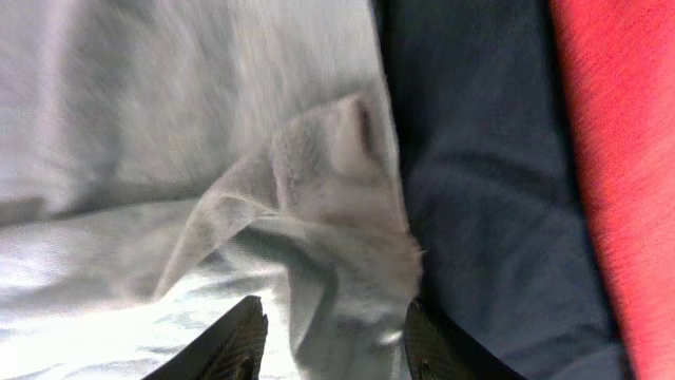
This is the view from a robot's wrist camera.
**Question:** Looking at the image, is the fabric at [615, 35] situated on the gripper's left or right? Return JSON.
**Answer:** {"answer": "right"}

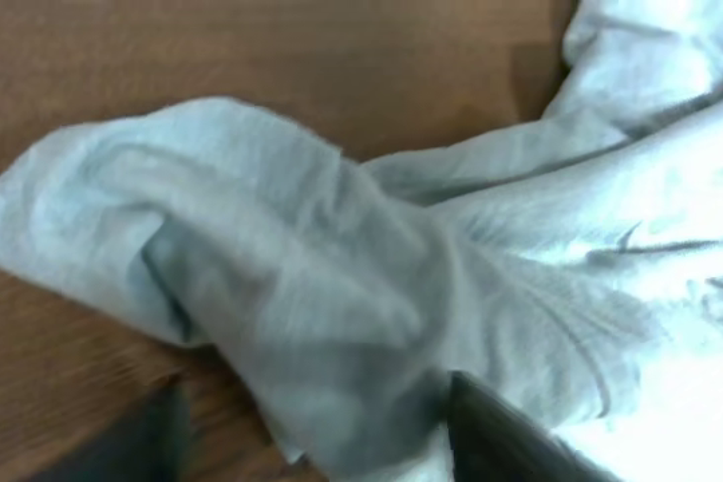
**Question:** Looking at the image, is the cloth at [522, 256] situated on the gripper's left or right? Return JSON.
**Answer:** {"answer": "right"}

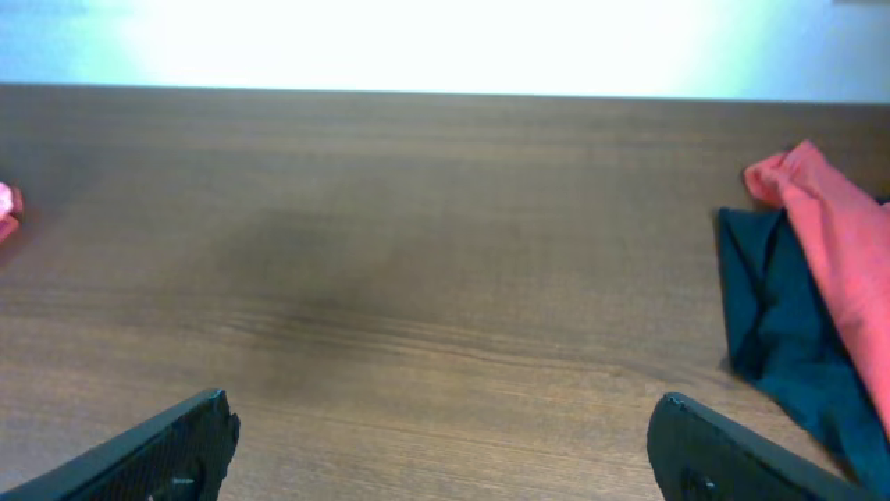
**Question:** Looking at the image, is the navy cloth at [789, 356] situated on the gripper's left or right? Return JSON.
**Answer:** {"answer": "right"}

